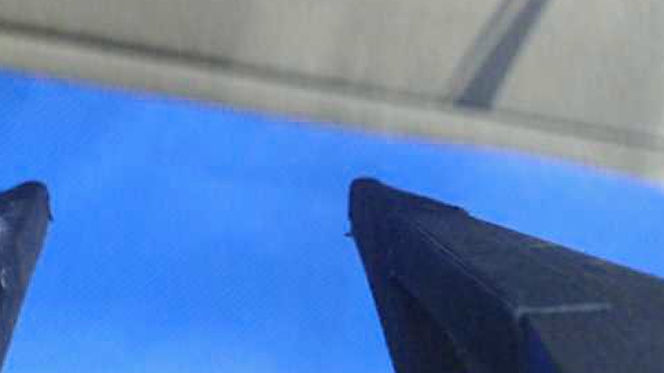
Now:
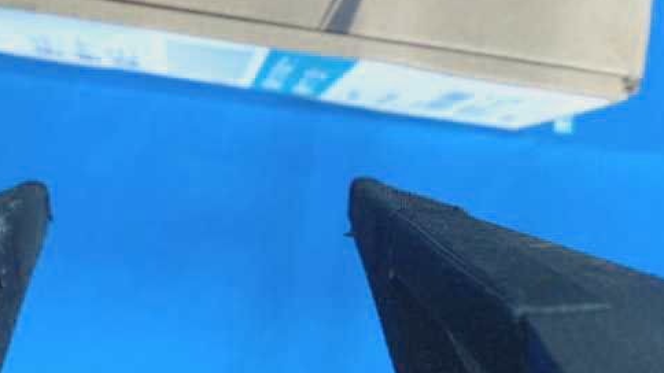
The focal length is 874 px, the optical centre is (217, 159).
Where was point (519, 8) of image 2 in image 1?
out of view
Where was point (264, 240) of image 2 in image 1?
[328, 295]
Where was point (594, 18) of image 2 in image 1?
out of view
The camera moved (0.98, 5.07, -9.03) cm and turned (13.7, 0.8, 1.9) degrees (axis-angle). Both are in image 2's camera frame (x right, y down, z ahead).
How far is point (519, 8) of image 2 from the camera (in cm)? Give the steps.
Match in image 1: out of view, so can't triangulate
Depth ≈ 21.0 cm
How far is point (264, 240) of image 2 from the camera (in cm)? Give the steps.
Match in image 1: (328, 295)
Lens distortion: small
Corrected for the turn = (328, 295) rotated by (-13.7, -0.8, -1.9) degrees = (331, 517)
Parallax in y = 517 - 240 = 277 px
Pixels from centre = 517 - 159 = 358 px
Depth = (focal length · move down - pixels from centre · move ahead) / parallax = (874 · 5.07 - 358 · (-9.03)) / 277 = (4431.18 - (-3232.74)) / 277 = 7663.92 / 277 = 27.7 cm
